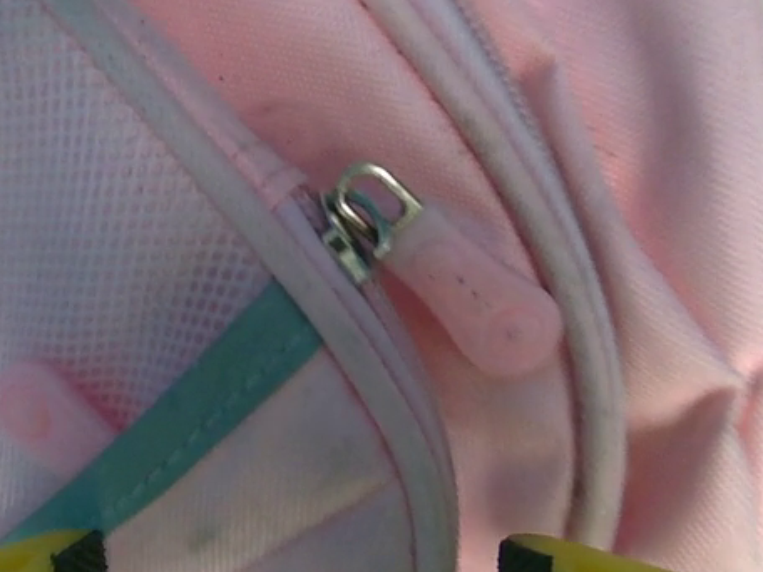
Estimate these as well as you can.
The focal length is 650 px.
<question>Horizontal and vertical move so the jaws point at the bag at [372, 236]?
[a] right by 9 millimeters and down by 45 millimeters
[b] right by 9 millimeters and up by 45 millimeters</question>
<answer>[b]</answer>
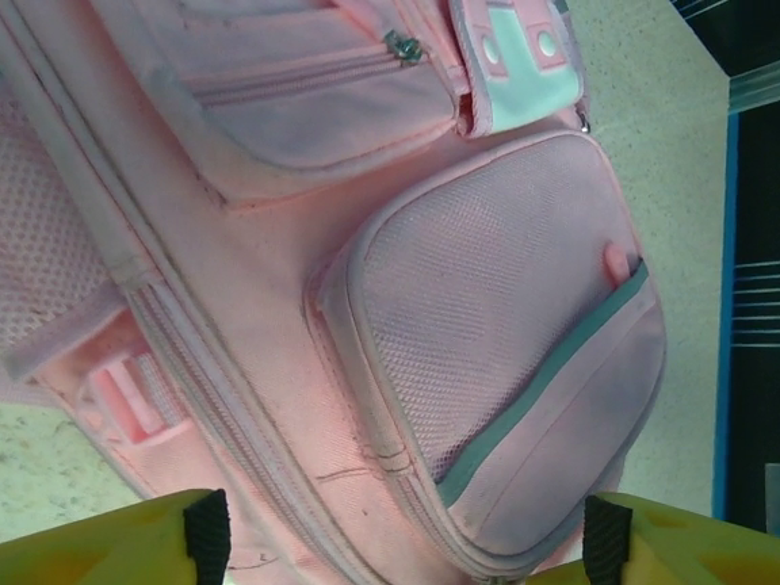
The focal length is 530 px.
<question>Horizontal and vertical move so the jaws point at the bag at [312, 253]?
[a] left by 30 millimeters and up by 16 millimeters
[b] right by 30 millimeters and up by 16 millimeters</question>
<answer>[a]</answer>
